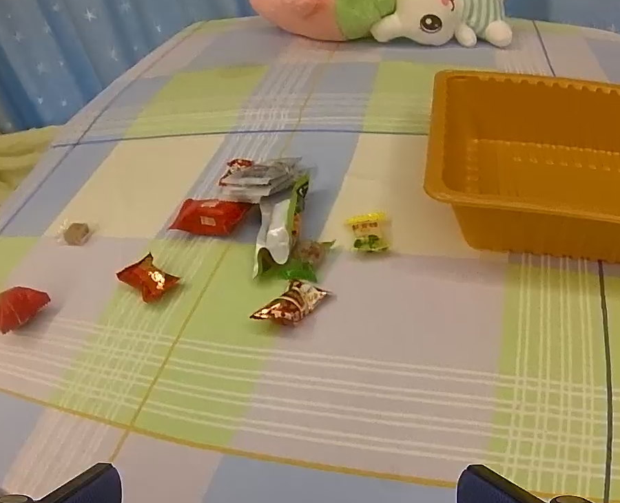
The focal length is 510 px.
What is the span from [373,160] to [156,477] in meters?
0.335

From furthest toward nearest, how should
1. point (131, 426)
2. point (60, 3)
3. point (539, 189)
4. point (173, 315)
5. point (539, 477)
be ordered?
point (60, 3) → point (539, 189) → point (173, 315) → point (131, 426) → point (539, 477)

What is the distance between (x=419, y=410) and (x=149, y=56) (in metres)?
0.779

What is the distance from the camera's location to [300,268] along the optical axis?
37.8cm

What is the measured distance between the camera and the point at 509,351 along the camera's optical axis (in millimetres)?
308

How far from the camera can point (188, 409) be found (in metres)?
0.313

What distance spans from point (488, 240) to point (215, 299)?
0.680 feet

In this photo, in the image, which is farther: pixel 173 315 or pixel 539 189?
pixel 539 189

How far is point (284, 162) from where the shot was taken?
45.5cm

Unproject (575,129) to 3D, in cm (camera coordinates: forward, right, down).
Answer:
(44.7, 25.5, -12.8)

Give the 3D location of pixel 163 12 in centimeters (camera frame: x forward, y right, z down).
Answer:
(100.4, -30.4, -53.2)

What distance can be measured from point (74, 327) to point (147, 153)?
25.4cm

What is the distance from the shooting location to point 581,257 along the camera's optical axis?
352mm

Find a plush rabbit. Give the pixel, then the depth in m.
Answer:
[436,11], 0.628 m

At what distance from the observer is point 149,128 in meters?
0.616

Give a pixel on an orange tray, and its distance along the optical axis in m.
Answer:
(594, 142), 0.446 m

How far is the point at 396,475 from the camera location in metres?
0.260

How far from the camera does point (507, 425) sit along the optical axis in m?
0.270

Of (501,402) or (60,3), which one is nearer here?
(501,402)
